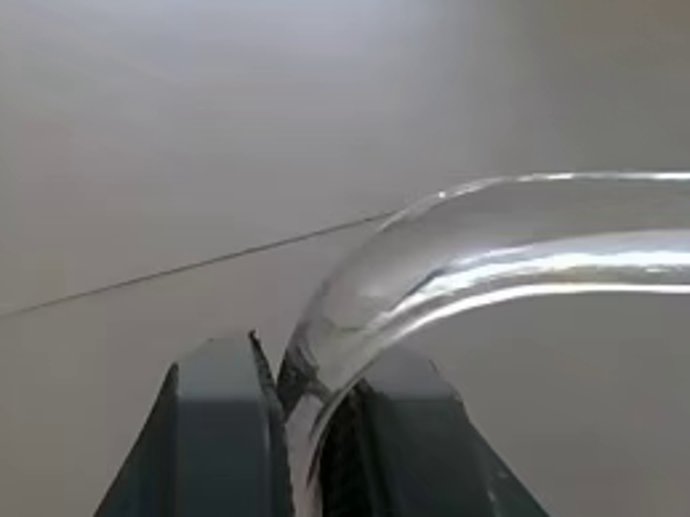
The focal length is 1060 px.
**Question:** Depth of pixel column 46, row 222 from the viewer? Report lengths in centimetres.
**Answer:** 24.2 centimetres.

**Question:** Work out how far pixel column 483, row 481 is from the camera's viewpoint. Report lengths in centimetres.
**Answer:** 7.5 centimetres.

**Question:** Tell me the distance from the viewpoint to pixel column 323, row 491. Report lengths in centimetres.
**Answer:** 8.6 centimetres.

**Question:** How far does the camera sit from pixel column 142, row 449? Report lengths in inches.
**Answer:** 2.9 inches.

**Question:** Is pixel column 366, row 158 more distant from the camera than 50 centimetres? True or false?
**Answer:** False.

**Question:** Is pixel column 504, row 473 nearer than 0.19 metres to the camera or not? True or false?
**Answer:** True.

